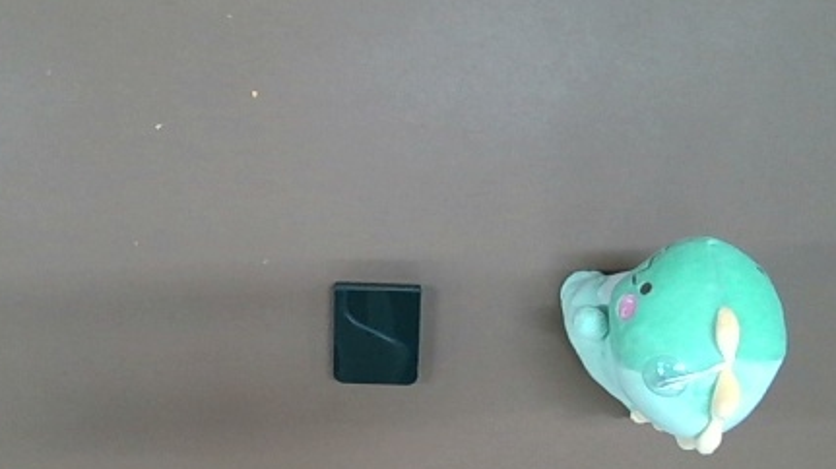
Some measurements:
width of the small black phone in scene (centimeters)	7.2
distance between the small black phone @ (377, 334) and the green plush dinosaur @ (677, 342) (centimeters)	24.7
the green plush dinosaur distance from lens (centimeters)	44.0
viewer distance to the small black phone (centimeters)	61.9
